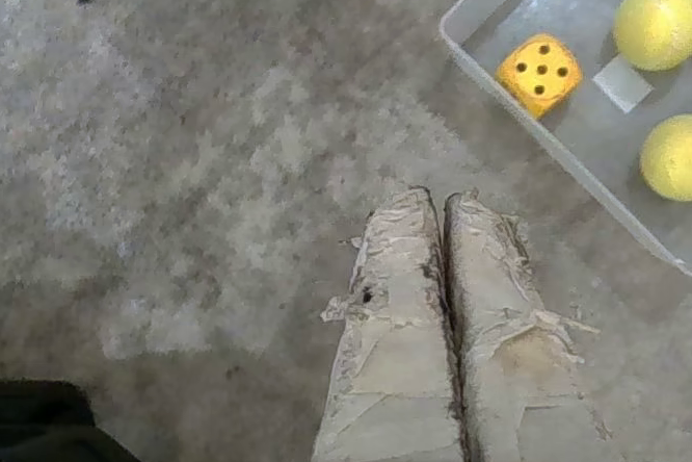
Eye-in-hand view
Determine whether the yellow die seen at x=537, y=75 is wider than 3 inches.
No
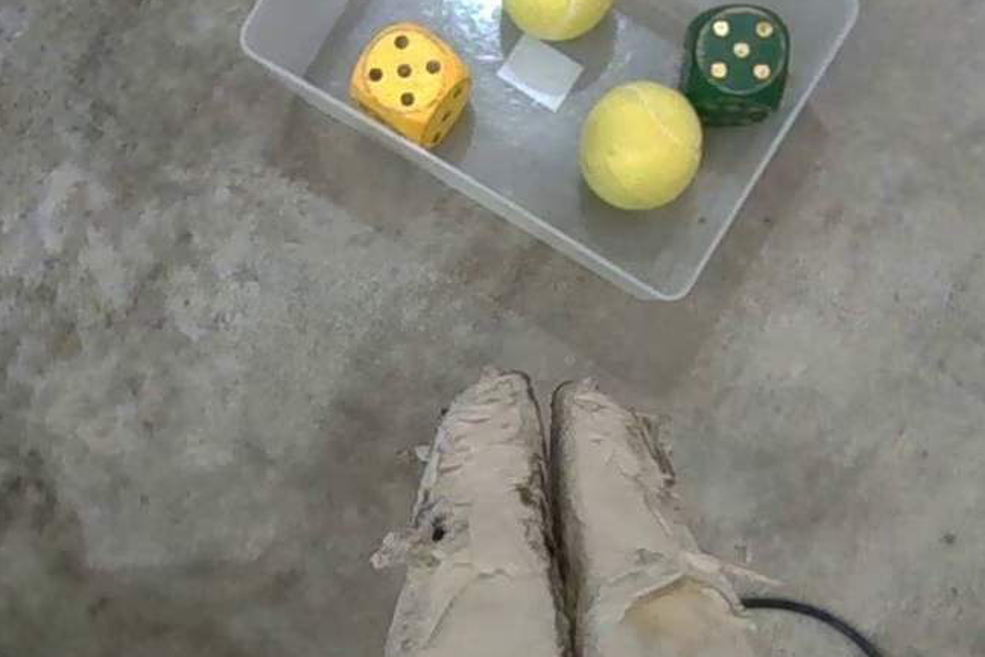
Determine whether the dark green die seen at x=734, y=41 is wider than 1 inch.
Yes
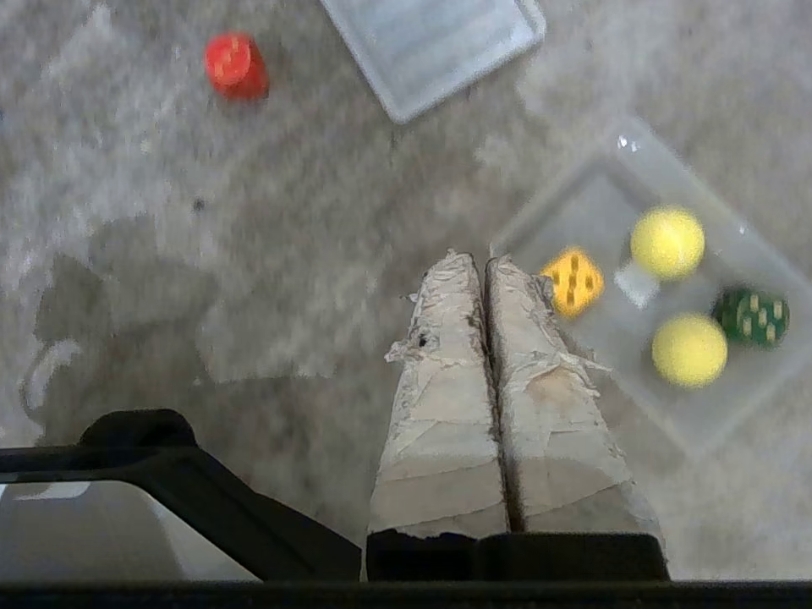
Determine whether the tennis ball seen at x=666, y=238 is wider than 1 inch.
Yes
